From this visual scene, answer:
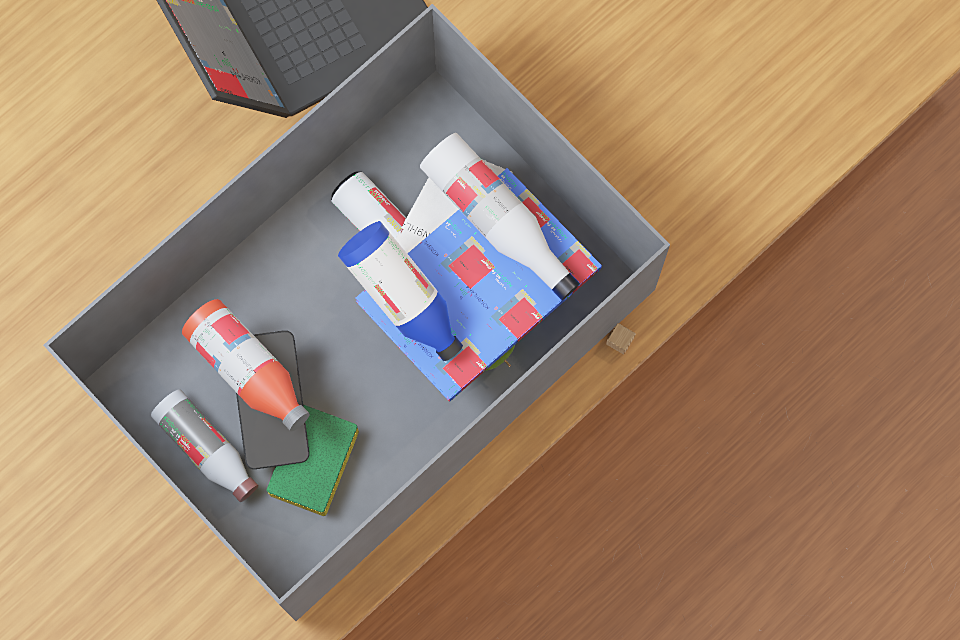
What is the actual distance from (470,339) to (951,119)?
1.16 m

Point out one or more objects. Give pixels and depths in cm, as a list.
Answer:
- sponge [320, 467]: 258.9 cm

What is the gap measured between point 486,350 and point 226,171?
43.3 centimetres

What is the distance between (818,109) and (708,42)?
164 mm

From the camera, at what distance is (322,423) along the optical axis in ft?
8.53

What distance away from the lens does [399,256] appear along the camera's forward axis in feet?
8.09

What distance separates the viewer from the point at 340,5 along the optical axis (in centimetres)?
275.0

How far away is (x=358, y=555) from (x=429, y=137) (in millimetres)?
543

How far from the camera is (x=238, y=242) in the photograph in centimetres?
268.3

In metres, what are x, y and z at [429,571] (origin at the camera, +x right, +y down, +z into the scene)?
(-0.075, 0.374, 3.206)

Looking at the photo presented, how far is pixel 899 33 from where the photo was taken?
2.75 meters

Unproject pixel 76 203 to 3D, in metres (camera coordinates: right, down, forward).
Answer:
(-0.506, -0.146, 2.706)

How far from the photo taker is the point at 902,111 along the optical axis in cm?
273.2

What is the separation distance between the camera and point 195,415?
260.0 centimetres

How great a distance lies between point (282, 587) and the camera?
2596 mm

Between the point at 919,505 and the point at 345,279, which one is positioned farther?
the point at 919,505

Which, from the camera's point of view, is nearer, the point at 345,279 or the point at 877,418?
the point at 345,279
